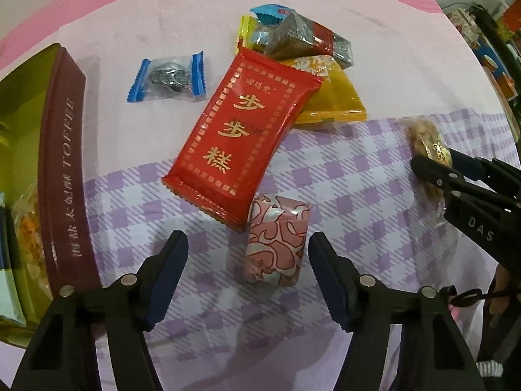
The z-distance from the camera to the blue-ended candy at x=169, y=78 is 14.9 centimetres.
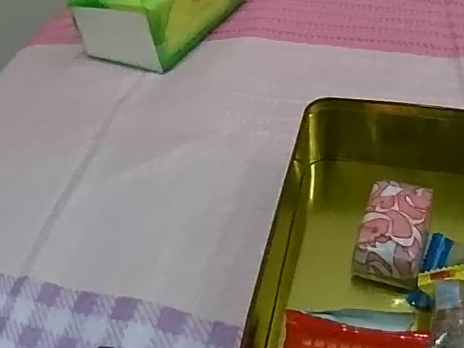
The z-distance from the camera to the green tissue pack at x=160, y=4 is 32.4 centimetres.
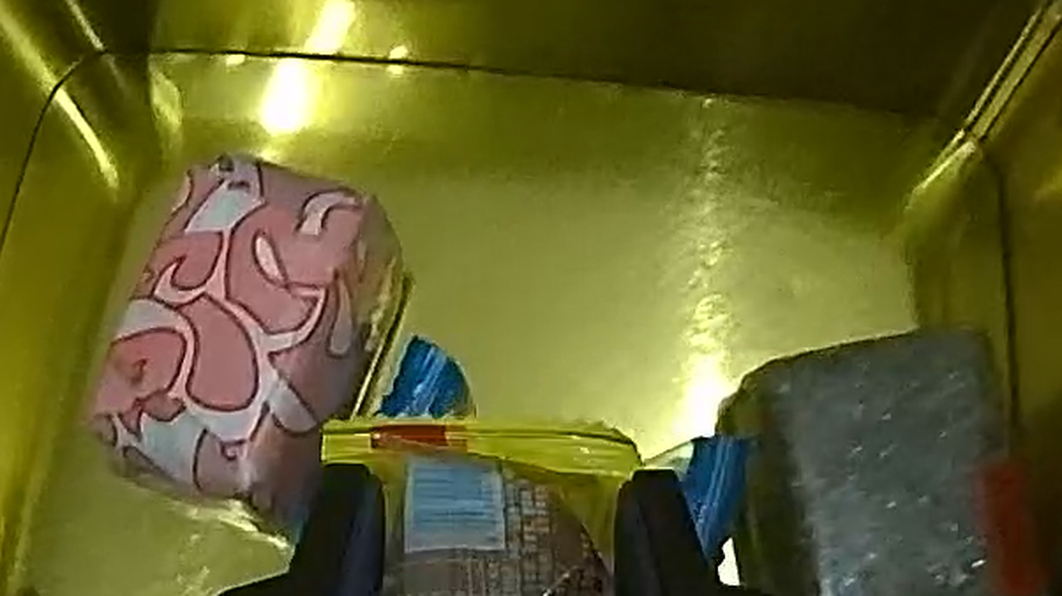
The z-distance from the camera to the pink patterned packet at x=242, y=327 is 14.6 centimetres.
